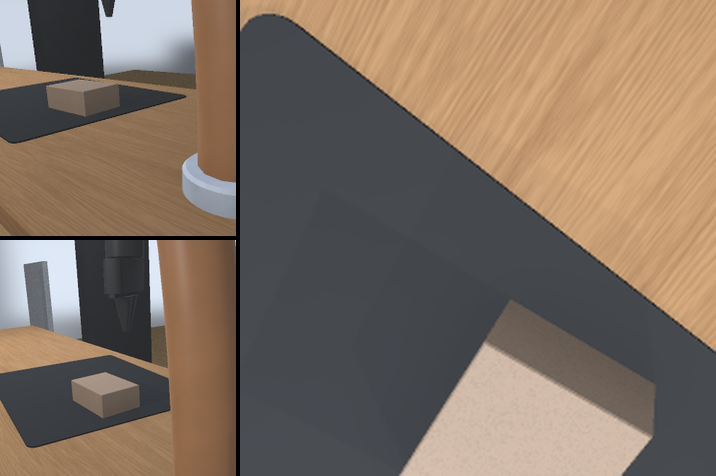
1. Tell me the distance from the camera to the box at (519, 453). Give it in centimeters.
roughly 26.5 centimeters
2. In this picture, how far from the camera is point (677, 33)? Give it in centimeters.
roughly 23.8 centimeters
3. need distance the box at (519, 453) to point (543, 442)
Give it in centimeters.
roughly 1.2 centimeters
4. camera to point (543, 116) distance pls
Give it in centimeters.
roughly 26.4 centimeters
5. What's the distance to point (243, 22) from the camera position? Give it in centimeters.
roughly 29.0 centimeters
6. If you stretched a string from point (677, 33) straight to point (651, 444), how long would it be? Give it in centimeters.
roughly 19.5 centimeters
